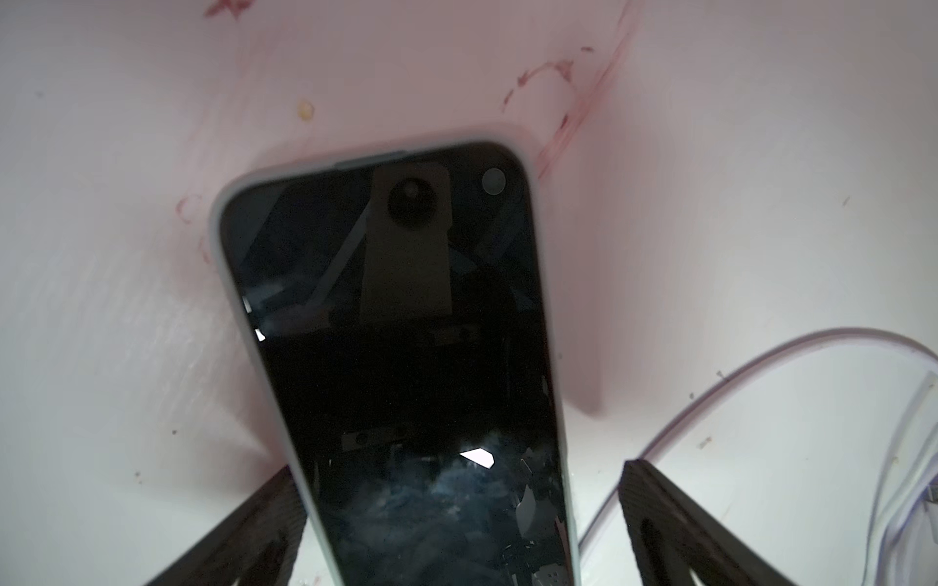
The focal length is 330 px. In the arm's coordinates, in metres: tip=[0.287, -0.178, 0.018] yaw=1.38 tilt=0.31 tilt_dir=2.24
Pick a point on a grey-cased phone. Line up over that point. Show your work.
Grey-cased phone: pixel (396, 329)
Spot straight below the gripper: (464, 470)
Offset right in the image ≈ -0.017 m
Offset up in the image ≈ 0.041 m
Image right, in the arm's axes = (cos(yaw), sin(yaw)) = (cos(1.38), sin(1.38)) = (0.190, 0.982)
Image up, in the arm's axes = (-sin(yaw), cos(yaw)) = (-0.982, 0.190)
Move = offset right × image right + offset up × image up = -0.017 × (0.190, 0.982) + 0.041 × (-0.982, 0.190) = (-0.043, -0.009) m
Goal = tip + move = (0.287, -0.178) + (-0.043, -0.009) = (0.244, -0.187) m
Length of the move = √((-0.043)² + (-0.009)²) = 0.044 m
Lined up before moving (within 0.02 m)? 0.044 ≥ 0.02, so no
